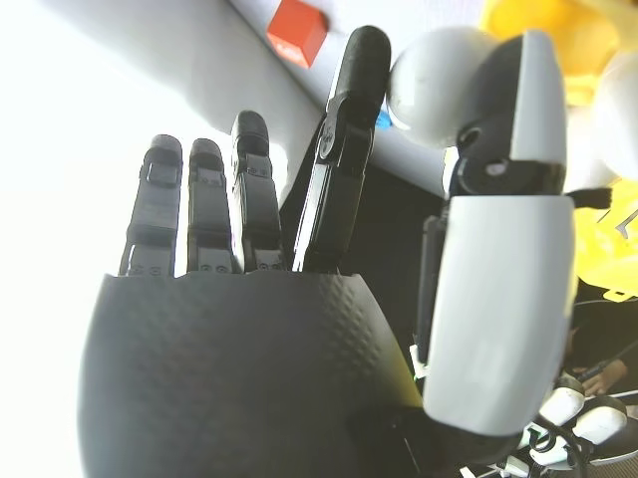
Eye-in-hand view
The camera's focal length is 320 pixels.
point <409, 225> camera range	28.8 inches
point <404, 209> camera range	29.0 inches
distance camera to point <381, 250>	28.5 inches
